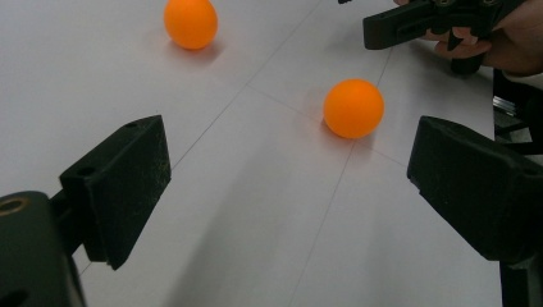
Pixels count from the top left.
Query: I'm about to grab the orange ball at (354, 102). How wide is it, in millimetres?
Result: 38 millimetres
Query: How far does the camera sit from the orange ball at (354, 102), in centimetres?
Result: 17.5 centimetres
